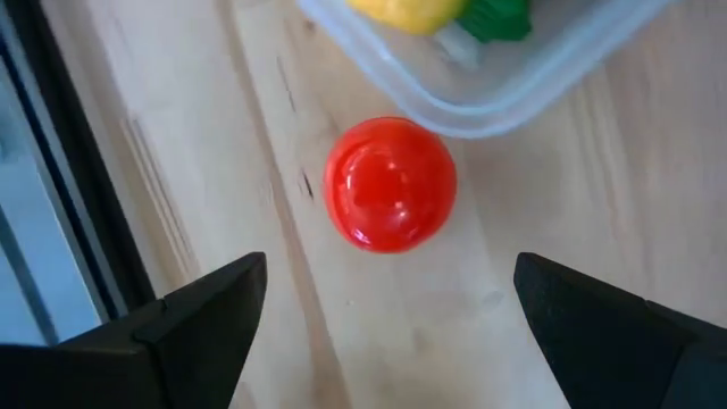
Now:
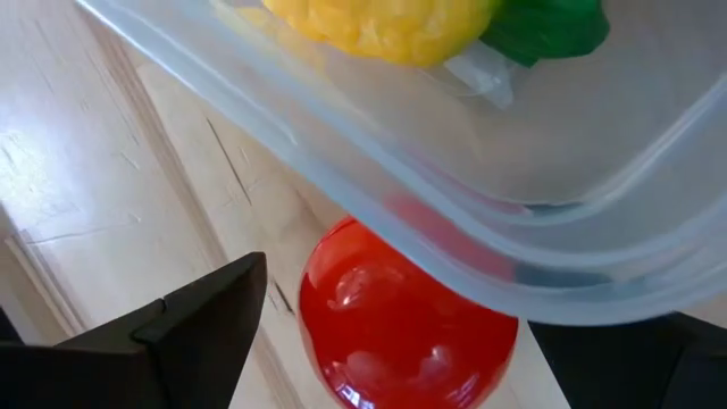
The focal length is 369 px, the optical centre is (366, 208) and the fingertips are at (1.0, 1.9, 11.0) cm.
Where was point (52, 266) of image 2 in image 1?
[148, 140]
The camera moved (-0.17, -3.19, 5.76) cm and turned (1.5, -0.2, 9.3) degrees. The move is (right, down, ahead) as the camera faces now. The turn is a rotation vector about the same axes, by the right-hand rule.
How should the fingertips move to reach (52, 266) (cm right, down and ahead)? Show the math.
Same point in image 1: (148, 140)
Lens distortion: small
Corrected for the turn = (148, 140) rotated by (-1.5, 0.2, -9.3) degrees = (143, 186)
Disparity in x = 143 - 52 = 91 px
Pixels from centre = 143 - 366 = -223 px
Depth = (focal length × move right - pixels from centre × move ahead) / disparity = (369 × (-0.17) - (-223) × 5.76) / 91 = (-62.73 - (-1284.48)) / 91 = 1221.75 / 91 = 13.4 cm
Right of the camera ≈ -11.6 cm
Down from the camera ≈ 2.1 cm
Offset = (right, down, depth) - fingertips = (-11.6, 2.1, 13.4) - (1.0, 1.9, 11.0) = (-12.6, 0.2, 2.4) cm
Between the fingers? no
